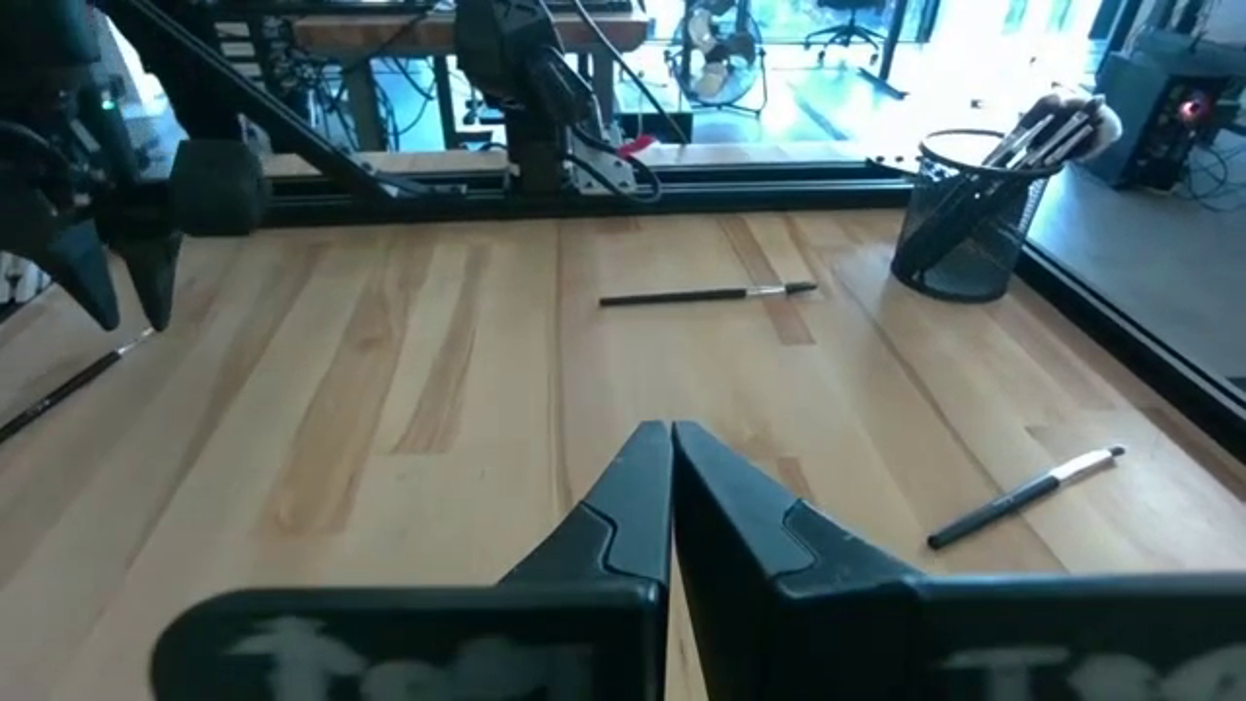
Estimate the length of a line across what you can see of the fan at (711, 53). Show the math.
Physical span ≈ 52.8 cm
Opposite edges: (668, 53), (764, 53)
Span in the image = 764 - 668 = 96 px
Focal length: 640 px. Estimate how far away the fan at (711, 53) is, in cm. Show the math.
Depth = focal length × physical span / span in the image = 640 × 52.8 / 96 = 352.0 cm
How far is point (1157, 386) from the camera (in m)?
0.372
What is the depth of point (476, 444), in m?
0.337
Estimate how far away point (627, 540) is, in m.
0.066
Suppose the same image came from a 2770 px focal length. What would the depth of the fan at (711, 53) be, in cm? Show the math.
Depth = focal length × physical span / span in the image = 2770 × 52.8 / 96 = 1523.5 cm
